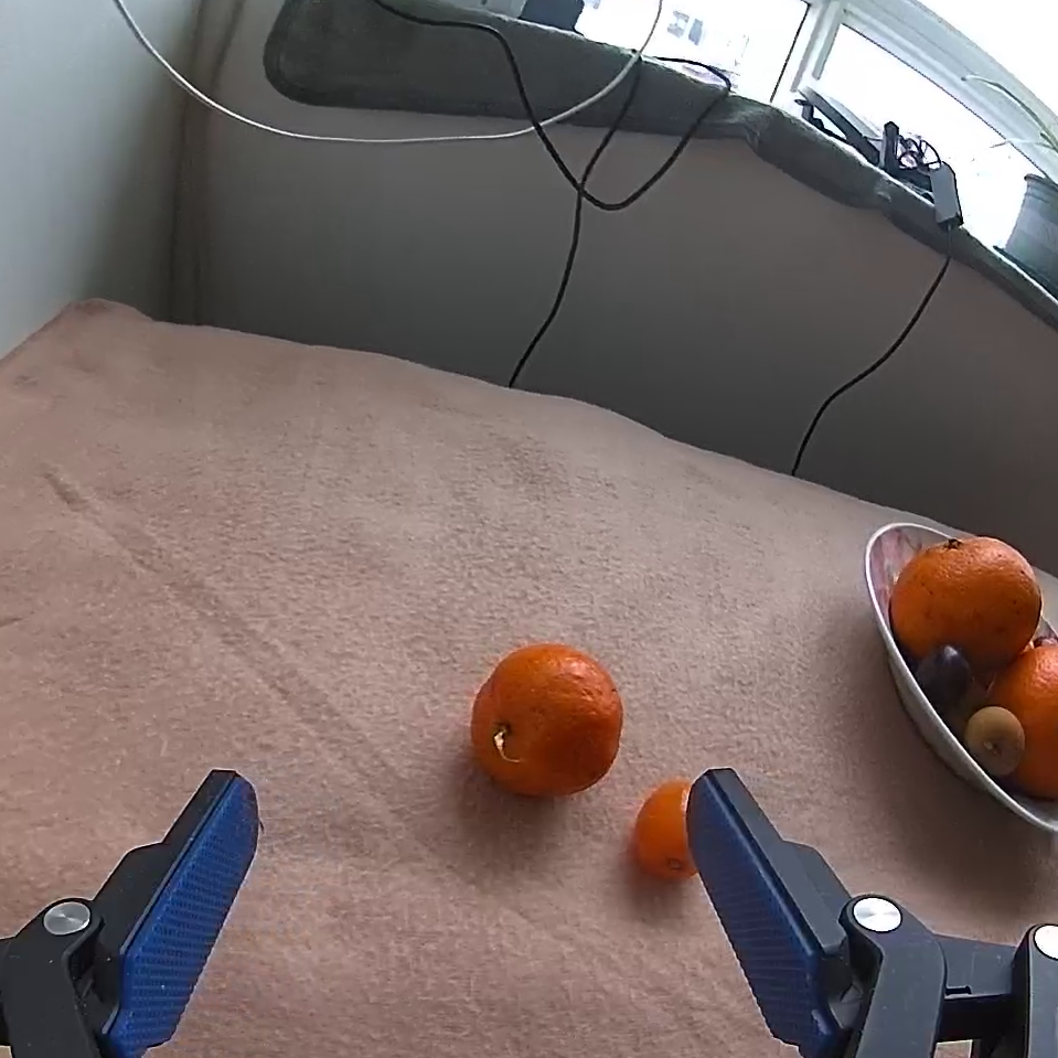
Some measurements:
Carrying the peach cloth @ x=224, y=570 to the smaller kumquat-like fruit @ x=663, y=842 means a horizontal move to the right in the frame.
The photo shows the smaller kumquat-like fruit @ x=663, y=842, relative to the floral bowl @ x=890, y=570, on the left.
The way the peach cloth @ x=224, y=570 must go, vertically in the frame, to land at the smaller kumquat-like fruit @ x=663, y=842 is down.
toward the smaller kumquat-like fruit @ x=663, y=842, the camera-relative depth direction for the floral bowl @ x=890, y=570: closer
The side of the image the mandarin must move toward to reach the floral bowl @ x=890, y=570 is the right.
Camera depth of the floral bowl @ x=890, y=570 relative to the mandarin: farther.
